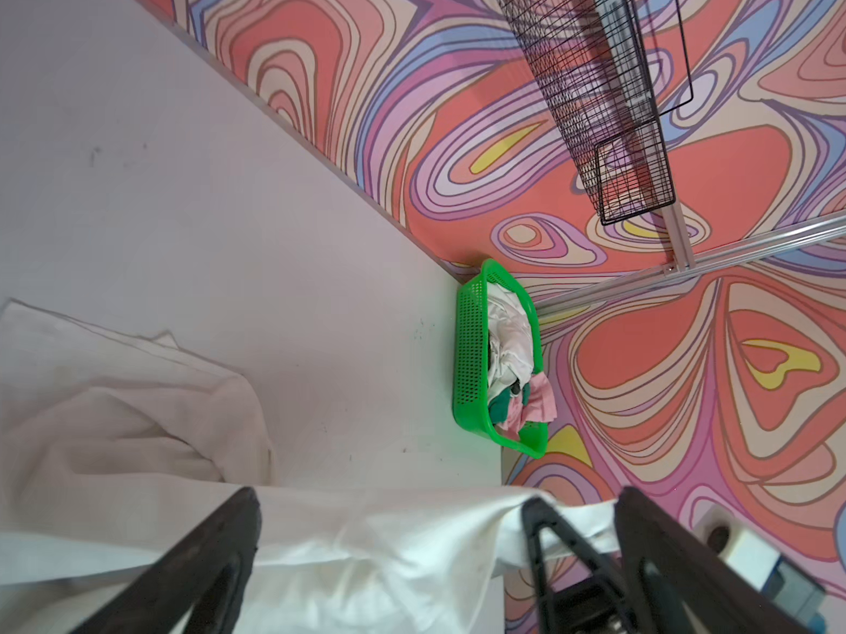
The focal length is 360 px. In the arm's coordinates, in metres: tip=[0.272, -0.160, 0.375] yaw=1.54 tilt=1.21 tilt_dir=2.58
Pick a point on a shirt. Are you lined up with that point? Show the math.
Shirt: at (84, 424)
Spot straight below the gripper: (62, 508)
Offset right in the image ≈ -0.007 m (measured in the arm's xy plane; from this camera angle, the point appears right of the landing spot)
Offset up in the image ≈ 0.059 m
Image right, in the arm's axes = (cos(yaw), sin(yaw)) = (cos(1.54), sin(1.54)) = (0.031, 1.000)
Image up, in the arm's axes = (-sin(yaw), cos(yaw)) = (-1.000, 0.031)
Move = offset right × image right + offset up × image up = -0.007 × (0.031, 1.000) + 0.059 × (-1.000, 0.031) = (-0.059, -0.005) m
New position = tip + move = (0.272, -0.160) + (-0.059, -0.005) = (0.213, -0.165) m
Length of the move = √((-0.059)² + (-0.005)²) = 0.059 m
Lined up (within 0.02 m)? 0.059 ≥ 0.02, so no
